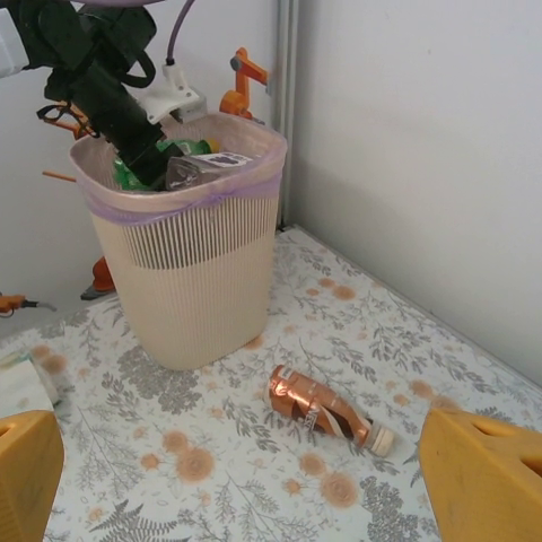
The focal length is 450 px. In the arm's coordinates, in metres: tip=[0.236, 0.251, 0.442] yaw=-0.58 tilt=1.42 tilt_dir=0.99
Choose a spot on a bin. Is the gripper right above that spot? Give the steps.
Bin: at (188, 253)
Spot straight below the gripper: below the picture
Error right in the picture ≈ -0.060 m
Error up in the picture ≈ 0.379 m
Picture right, in the arm's axes = (cos(yaw), sin(yaw)) = (cos(-0.58), sin(-0.58)) = (0.836, -0.548)
Picture up, in the arm's axes = (-sin(yaw), cos(yaw)) = (0.548, 0.836)
Move = error right · picture right + error up · picture up = -0.060 · (0.836, -0.548) + 0.379 · (0.548, 0.836) = (0.158, 0.350) m
Target = tip + move = (0.236, 0.251) + (0.158, 0.350) = (0.394, 0.601) m
Length of the move = √(0.158² + 0.350²) = 0.384 m
Lined up (within 0.02 m)? 0.384 ≥ 0.02, so no
